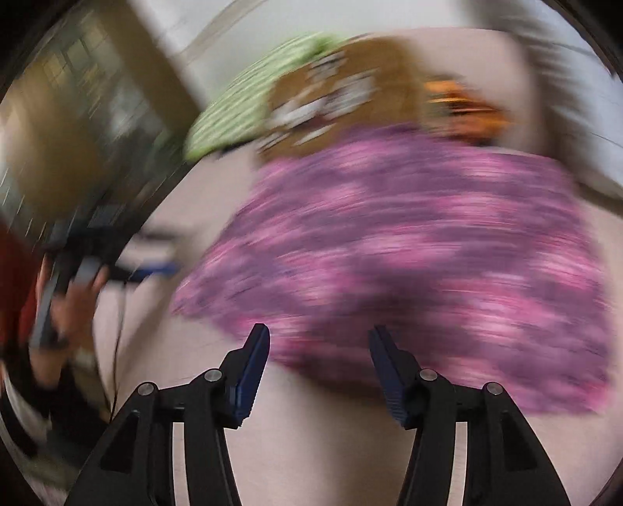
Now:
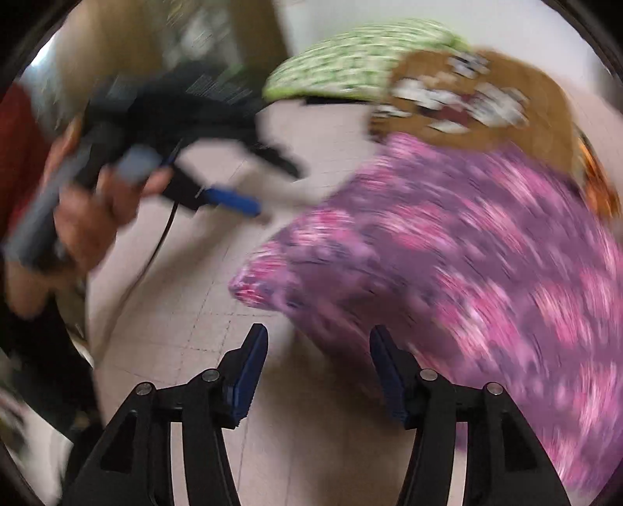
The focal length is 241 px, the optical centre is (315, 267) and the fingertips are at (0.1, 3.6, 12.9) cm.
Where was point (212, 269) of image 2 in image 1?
[168, 322]
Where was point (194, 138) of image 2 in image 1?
[115, 239]
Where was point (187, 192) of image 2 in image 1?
[124, 276]
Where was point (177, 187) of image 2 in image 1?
[117, 274]
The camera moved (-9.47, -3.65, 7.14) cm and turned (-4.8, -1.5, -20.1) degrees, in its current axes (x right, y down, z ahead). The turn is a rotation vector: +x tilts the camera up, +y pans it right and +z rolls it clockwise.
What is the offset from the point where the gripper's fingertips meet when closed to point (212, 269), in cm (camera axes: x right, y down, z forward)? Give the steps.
Same point in image 1: (168, 322)
Lens distortion: too large to triangulate
Depth by eye ≈ 22.6 cm
Right of the camera ≈ -10.4 cm
Down from the camera ≈ 0.2 cm
Offset = (right, down, depth) - fingertips = (-10.4, 0.2, 22.6) - (0.1, 3.6, 12.9) = (-10.5, -3.4, 9.7) cm
Between the fingers? no
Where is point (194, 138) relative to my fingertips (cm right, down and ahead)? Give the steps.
Same point in image 1: (115, 239)
Lens distortion: too large to triangulate
Depth by eye ≈ 12.7 cm
Right of the camera ≈ -8.0 cm
Down from the camera ≈ -8.5 cm
Offset = (right, down, depth) - fingertips = (-8.0, -8.5, 12.7) - (0.1, 3.6, 12.9) = (-8.1, -12.1, -0.2) cm
Between the fingers? no
